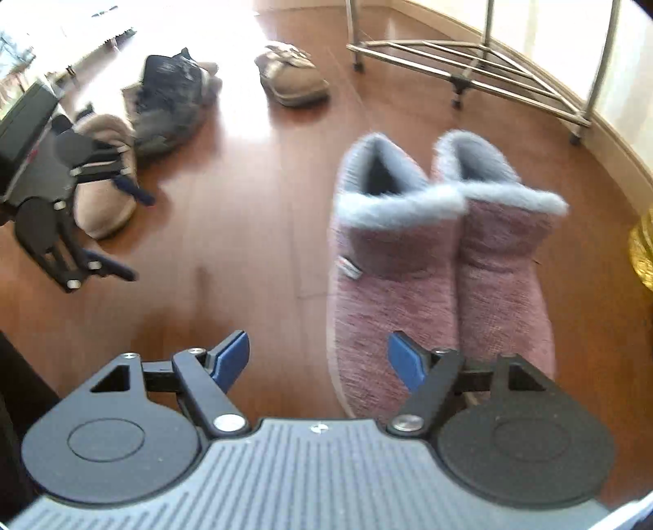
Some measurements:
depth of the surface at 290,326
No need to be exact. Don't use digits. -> Two hundred fifty-nine millimetres
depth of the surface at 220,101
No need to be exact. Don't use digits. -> Five hundred twenty-three millimetres
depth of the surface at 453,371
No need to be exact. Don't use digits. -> Seventy-seven millimetres
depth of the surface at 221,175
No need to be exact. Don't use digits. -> Three hundred eighty-two millimetres
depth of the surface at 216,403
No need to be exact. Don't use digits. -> Sixty-five millimetres
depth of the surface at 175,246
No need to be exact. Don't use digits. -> Three hundred twenty-two millimetres
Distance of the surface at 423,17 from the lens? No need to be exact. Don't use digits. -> Eight hundred twenty-five millimetres
